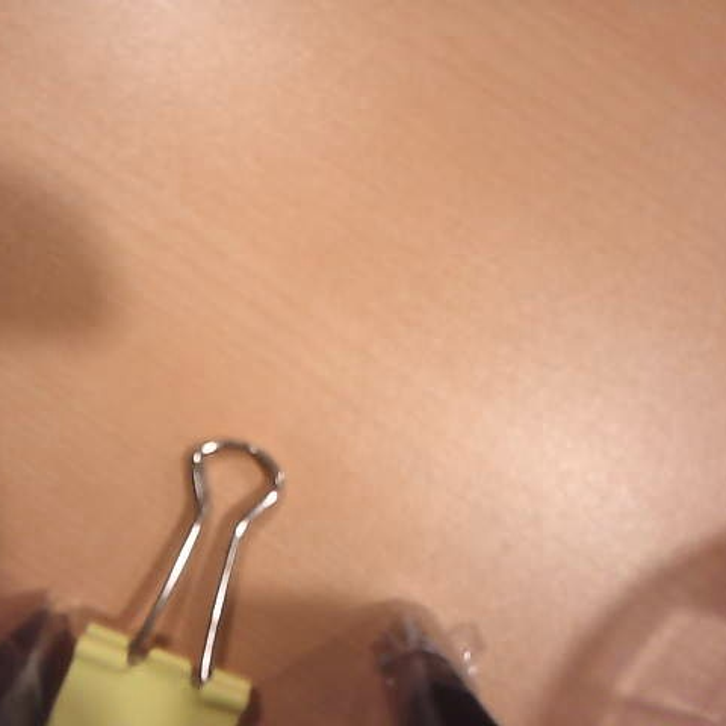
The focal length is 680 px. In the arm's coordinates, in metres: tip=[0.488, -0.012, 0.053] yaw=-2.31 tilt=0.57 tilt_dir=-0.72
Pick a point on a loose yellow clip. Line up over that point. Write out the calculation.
Loose yellow clip: at (164, 688)
Going straight down, the gripper lands at: (224, 634)
Gap right in the image: about -0.007 m
Gap up in the image: about -0.007 m
Image right, in the arm's axes = (cos(yaw), sin(yaw)) = (cos(-2.31), sin(-2.31)) = (-0.674, -0.739)
Image up, in the arm's axes = (-sin(yaw), cos(yaw)) = (0.739, -0.674)
Move = gap right * image right + gap up * image up = -0.007 * (-0.674, -0.739) + (-0.007) * (0.739, -0.674) = (0.000, 0.010) m
Goal = tip + move = (0.488, -0.012) + (0.000, 0.010) = (0.488, -0.002) m
Distance to move = sqrt(0.000^2 + 0.010^2) = 0.010 m
Lined up before the move (within 0.02 m)? 0.010 < 0.02, so yes
